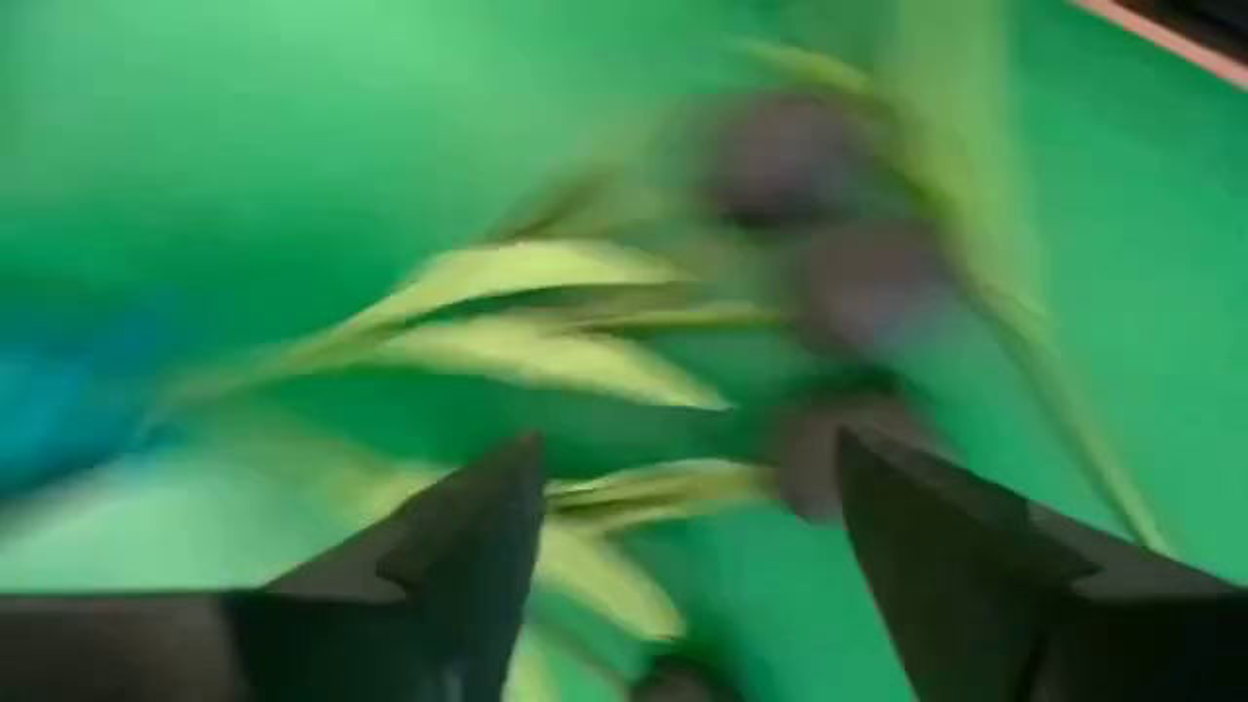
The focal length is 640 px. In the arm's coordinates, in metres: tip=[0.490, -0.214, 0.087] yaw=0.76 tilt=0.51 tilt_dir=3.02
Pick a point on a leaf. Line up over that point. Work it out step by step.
Leaf: at (513, 348)
Where the gripper would land: (750, 417)
Offset right in the picture ≈ -0.076 m
Offset up in the picture ≈ 0.021 m
Picture right, in the arm's axes = (cos(yaw), sin(yaw)) = (cos(0.76), sin(0.76)) = (0.725, 0.689)
Picture up, in the arm's axes = (-sin(yaw), cos(yaw)) = (-0.689, 0.725)
Move = offset right × picture right + offset up × picture up = -0.076 × (0.725, 0.689) + 0.021 × (-0.689, 0.725) = (-0.070, -0.037) m
Goal = tip + move = (0.490, -0.214) + (-0.070, -0.037) = (0.420, -0.251) m
Distance to move = √((-0.070)² + (-0.037)²) = 0.079 m
Lined up before moving (within 0.02 m)? 0.079 ≥ 0.02, so no
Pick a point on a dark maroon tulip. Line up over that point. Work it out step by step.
Dark maroon tulip: at (790, 145)
Where the gripper would land: (750, 417)
Offset right in the picture ≈ 0.013 m
Offset up in the picture ≈ 0.076 m
Picture right, in the arm's axes = (cos(yaw), sin(yaw)) = (cos(0.76), sin(0.76)) = (0.725, 0.689)
Picture up, in the arm's axes = (-sin(yaw), cos(yaw)) = (-0.689, 0.725)
Move = offset right × picture right + offset up × picture up = 0.013 × (0.725, 0.689) + 0.076 × (-0.689, 0.725) = (-0.043, 0.064) m
Goal = tip + move = (0.490, -0.214) + (-0.043, 0.064) = (0.447, -0.150) m
Distance to move = √((-0.043)² + 0.064²) = 0.077 m
Lined up before moving (within 0.02 m)? 0.077 ≥ 0.02, so no
